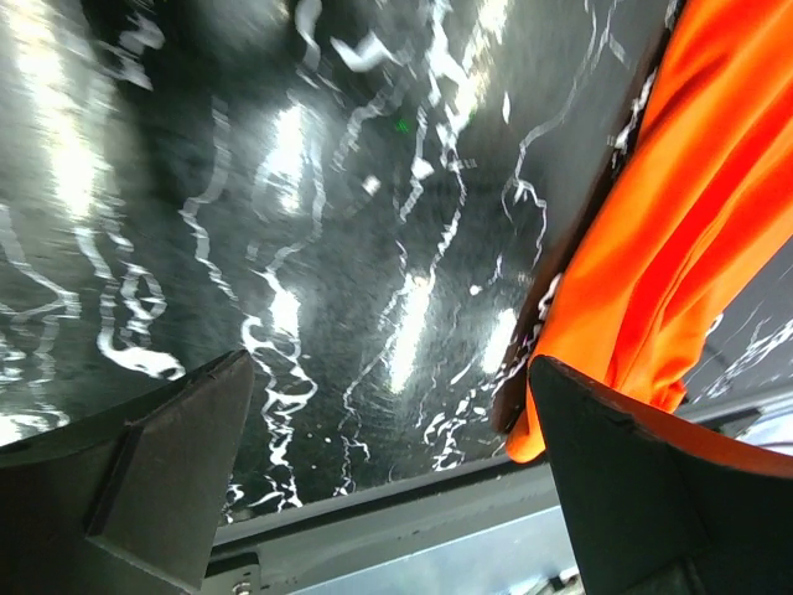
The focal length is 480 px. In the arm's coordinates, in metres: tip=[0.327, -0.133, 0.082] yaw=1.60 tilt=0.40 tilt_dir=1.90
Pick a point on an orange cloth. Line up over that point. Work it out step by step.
Orange cloth: at (695, 216)
Where the gripper would land: (330, 239)
Offset right in the picture ≈ 0.191 m
Offset up in the picture ≈ -0.021 m (as if seen from straight overhead; perspective puts the point's pixel above the landing spot)
Picture right, in the arm's axes = (cos(yaw), sin(yaw)) = (cos(1.60), sin(1.60)) = (-0.029, 1.000)
Picture up, in the arm's axes = (-sin(yaw), cos(yaw)) = (-1.000, -0.029)
Move = offset right × picture right + offset up × picture up = 0.191 × (-0.029, 1.000) + (-0.021) × (-1.000, -0.029) = (0.015, 0.192) m
Goal = tip + move = (0.327, -0.133) + (0.015, 0.192) = (0.342, 0.059) m
Length of the move = √(0.015² + 0.192²) = 0.193 m
Lined up already (within 0.02 m)? 0.193 ≥ 0.02, so no
